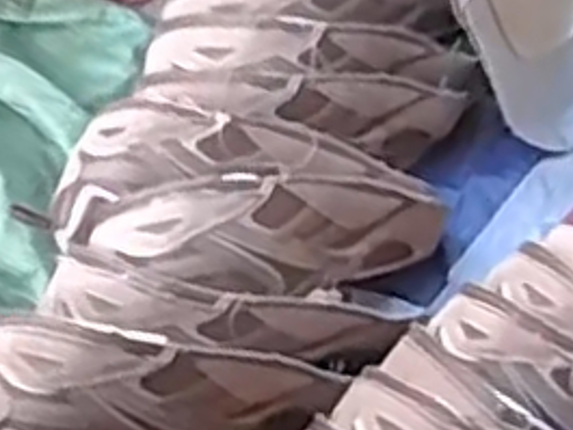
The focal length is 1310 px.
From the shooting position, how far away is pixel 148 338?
73.7cm

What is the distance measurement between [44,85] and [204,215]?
26.6cm

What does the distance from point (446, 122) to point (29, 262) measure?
0.313 meters

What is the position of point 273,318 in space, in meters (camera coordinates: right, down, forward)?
(-0.007, 0.063, 0.797)

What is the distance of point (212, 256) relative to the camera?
79.5 centimetres

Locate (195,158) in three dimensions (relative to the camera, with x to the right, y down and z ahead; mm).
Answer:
(-55, -35, 816)

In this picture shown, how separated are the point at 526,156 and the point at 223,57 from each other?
24.9 cm

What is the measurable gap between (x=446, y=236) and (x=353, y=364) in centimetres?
15.6

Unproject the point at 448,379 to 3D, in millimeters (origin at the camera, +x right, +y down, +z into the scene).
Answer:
(95, 97, 766)

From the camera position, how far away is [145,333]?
0.746 m

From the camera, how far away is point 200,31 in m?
0.890

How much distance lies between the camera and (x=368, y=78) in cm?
88.9

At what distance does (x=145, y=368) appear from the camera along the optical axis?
0.739 m

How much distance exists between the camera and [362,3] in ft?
3.022

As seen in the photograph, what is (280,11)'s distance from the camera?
2.932ft

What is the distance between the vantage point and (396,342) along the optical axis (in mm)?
821
